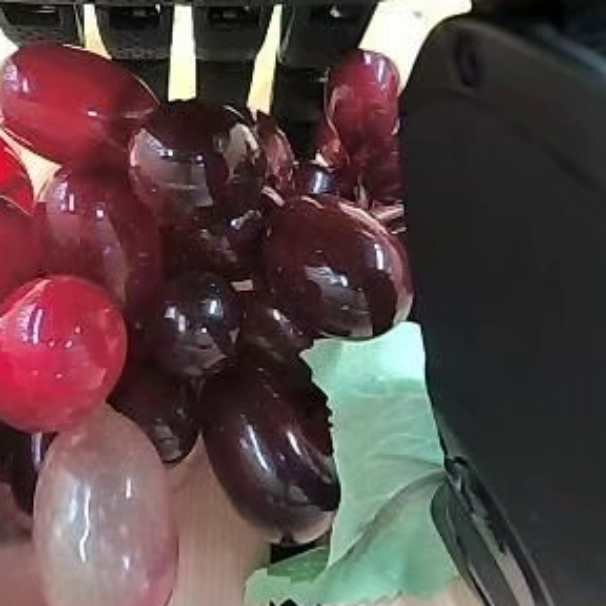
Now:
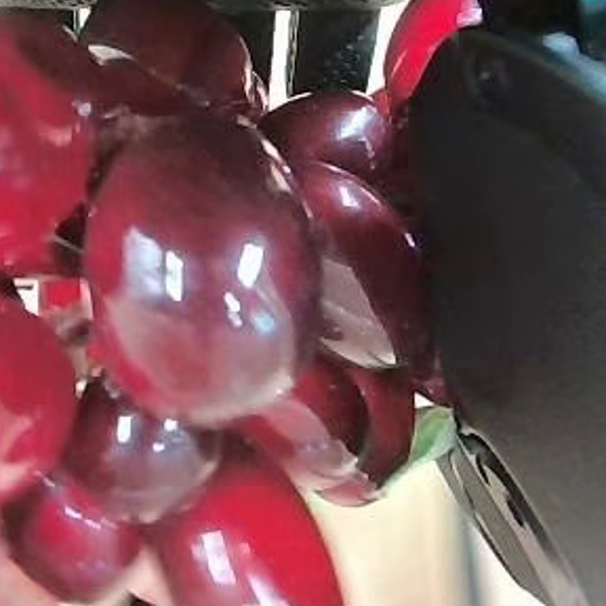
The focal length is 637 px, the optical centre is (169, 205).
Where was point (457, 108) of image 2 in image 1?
on the gripper
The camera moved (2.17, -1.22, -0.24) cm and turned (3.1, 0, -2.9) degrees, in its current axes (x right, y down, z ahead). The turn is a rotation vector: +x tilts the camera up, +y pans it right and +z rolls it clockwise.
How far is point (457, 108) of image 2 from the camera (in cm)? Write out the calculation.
Match in image 1: it moves with the camera, so can't triangulate
Depth ~ 6.0 cm
